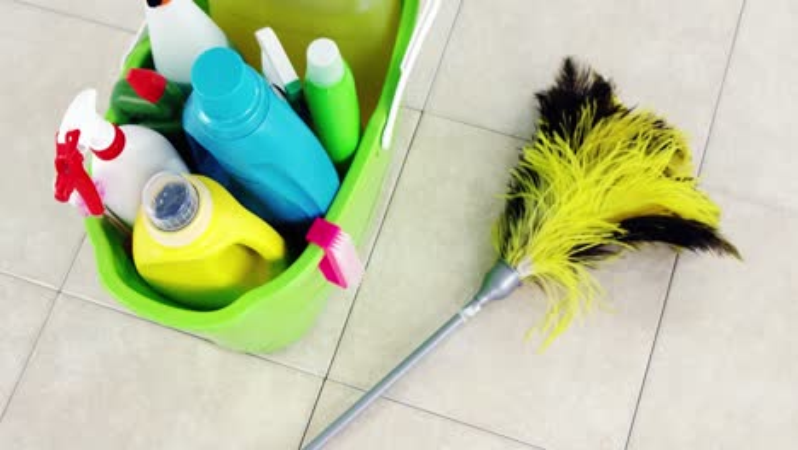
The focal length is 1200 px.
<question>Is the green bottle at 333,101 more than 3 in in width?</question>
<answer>Nope</answer>
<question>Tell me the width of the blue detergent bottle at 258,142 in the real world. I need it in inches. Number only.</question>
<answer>4.0</answer>
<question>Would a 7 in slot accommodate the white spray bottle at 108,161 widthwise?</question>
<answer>Yep</answer>
